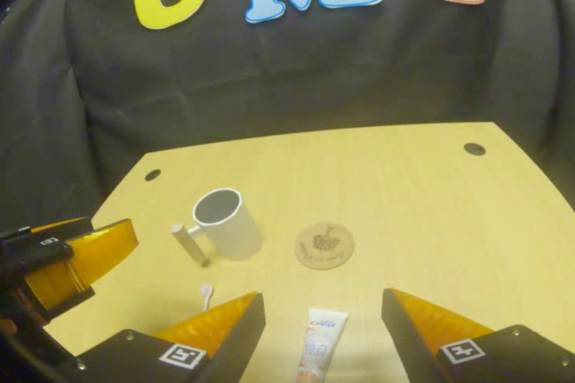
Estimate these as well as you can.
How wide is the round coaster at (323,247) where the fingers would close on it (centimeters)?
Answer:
9.3
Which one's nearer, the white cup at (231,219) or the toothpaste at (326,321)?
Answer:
toothpaste
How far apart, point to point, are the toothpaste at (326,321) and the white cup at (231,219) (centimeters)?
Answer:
19.8
